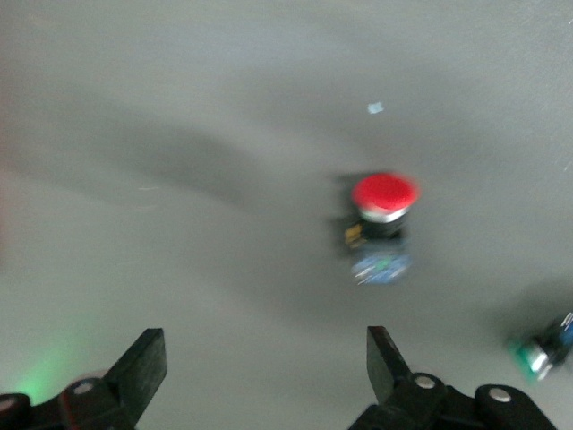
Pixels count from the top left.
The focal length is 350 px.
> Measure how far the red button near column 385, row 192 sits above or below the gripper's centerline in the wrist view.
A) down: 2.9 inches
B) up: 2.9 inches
B)
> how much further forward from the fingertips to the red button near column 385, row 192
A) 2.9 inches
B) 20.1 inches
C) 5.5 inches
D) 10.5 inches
A)
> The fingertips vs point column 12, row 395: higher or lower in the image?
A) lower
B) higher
B)
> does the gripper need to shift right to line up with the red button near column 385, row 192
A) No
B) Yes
B)
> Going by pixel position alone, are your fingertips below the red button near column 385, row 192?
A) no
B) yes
B)
